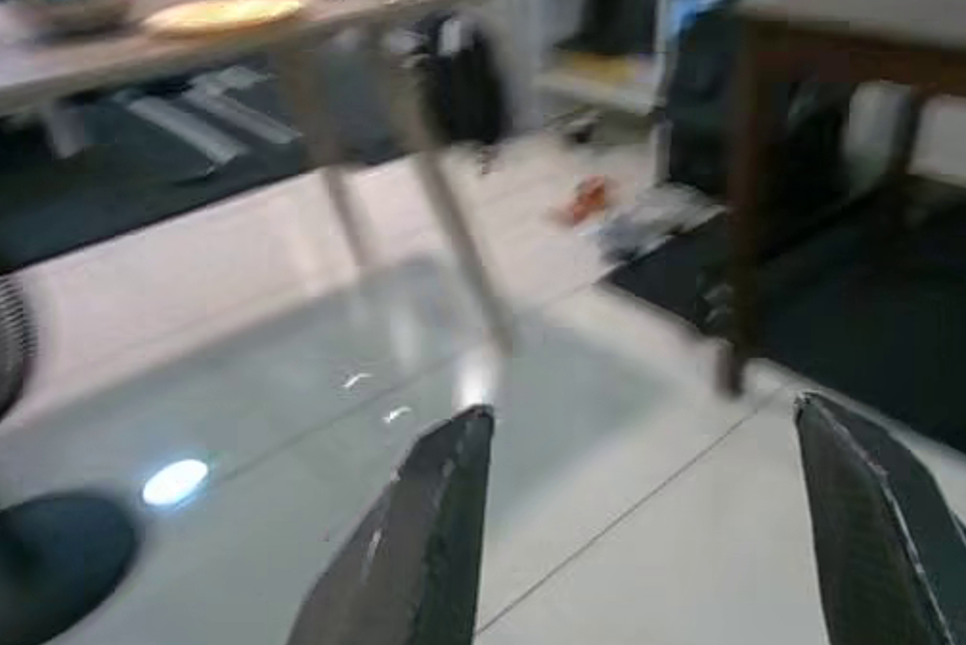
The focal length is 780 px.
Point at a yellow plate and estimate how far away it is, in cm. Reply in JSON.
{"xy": [253, 10], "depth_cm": 97.6}
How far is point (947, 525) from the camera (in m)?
0.077
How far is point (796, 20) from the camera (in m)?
0.950
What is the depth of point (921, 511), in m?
0.077
